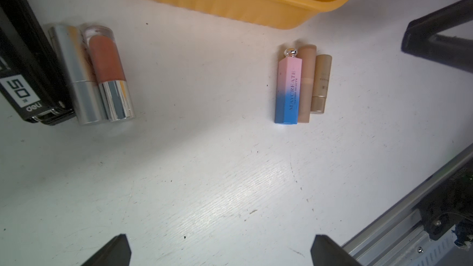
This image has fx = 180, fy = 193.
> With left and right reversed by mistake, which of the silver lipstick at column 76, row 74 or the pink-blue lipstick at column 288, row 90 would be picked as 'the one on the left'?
The pink-blue lipstick.
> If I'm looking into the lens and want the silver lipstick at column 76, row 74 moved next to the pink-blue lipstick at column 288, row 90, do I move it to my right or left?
Left.
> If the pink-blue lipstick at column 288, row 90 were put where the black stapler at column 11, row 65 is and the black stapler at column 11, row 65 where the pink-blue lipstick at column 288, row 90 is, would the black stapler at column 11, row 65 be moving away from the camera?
Yes.
